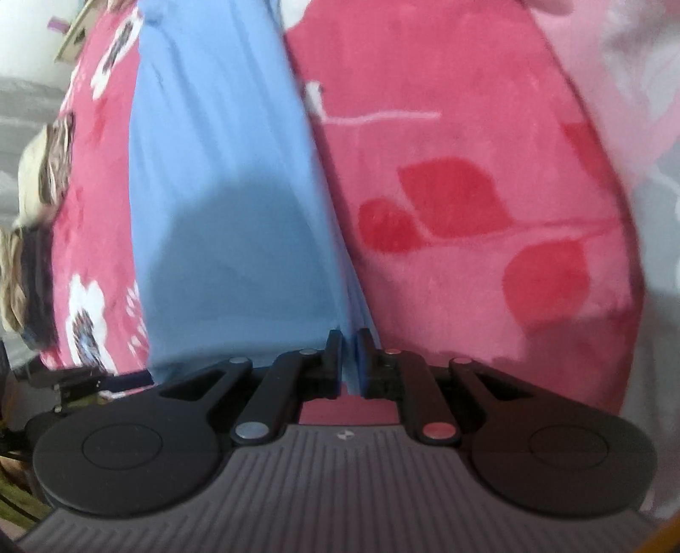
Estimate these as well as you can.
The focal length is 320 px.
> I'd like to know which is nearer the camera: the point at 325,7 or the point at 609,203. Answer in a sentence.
Between the point at 325,7 and the point at 609,203, the one more in the foreground is the point at 609,203.
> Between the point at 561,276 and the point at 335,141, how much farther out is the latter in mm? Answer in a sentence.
The point at 335,141 is more remote from the camera than the point at 561,276 by 54 mm.
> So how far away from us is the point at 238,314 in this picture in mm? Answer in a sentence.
Seen from the camera, the point at 238,314 lies at a depth of 194 mm.
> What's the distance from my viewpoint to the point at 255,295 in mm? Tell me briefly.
The point at 255,295 is at a depth of 189 mm.
